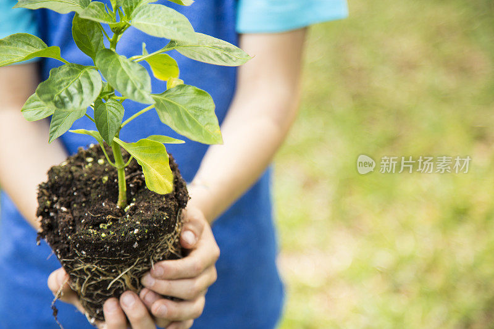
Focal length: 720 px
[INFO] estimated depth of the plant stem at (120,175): 497 millimeters
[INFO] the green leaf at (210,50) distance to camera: 443 millimeters
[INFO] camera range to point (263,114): 647 millimeters
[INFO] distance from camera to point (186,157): 656 millimeters
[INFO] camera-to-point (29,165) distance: 595 millimeters
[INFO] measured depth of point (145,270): 527 millimeters
